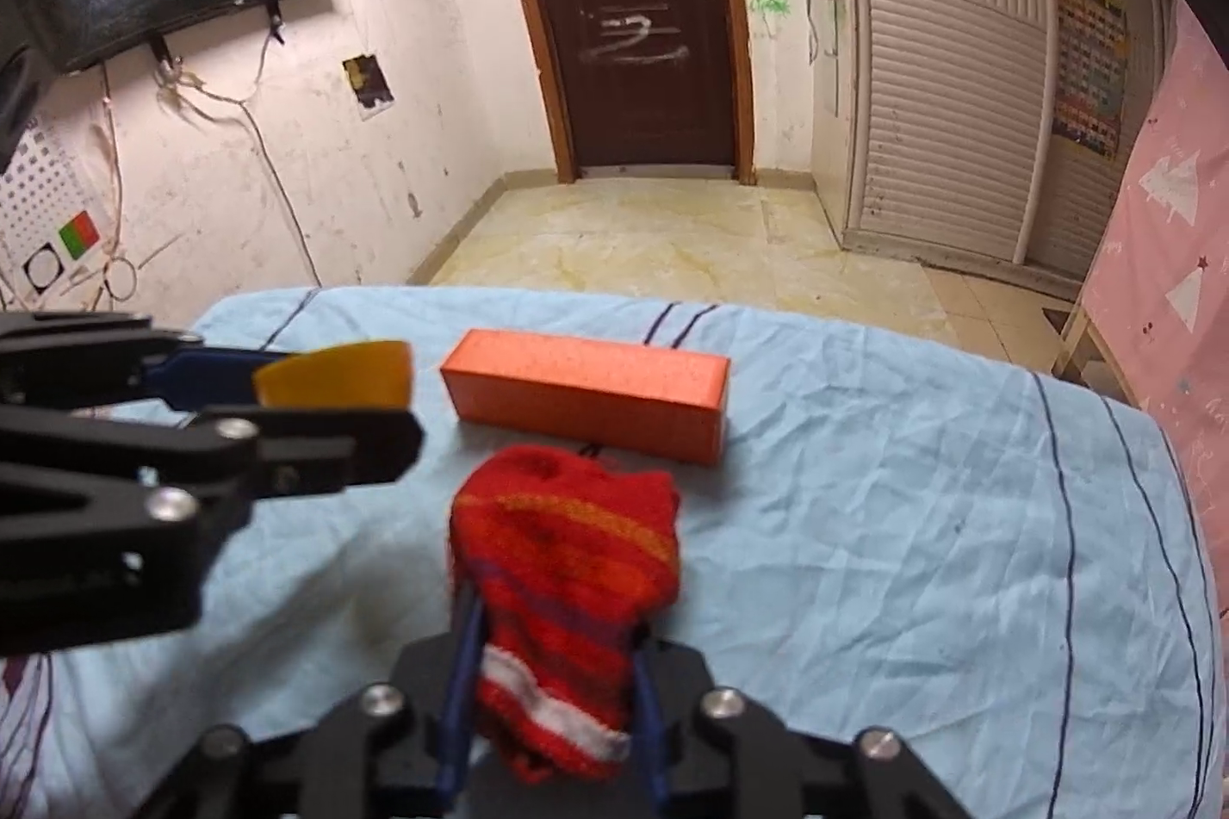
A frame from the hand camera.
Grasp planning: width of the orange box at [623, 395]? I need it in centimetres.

Around 3 cm, I'd say.

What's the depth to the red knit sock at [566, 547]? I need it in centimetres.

Approximately 11 cm.

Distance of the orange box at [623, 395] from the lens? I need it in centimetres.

It's 15 cm away.

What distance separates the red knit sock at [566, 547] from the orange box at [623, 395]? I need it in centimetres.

~5 cm

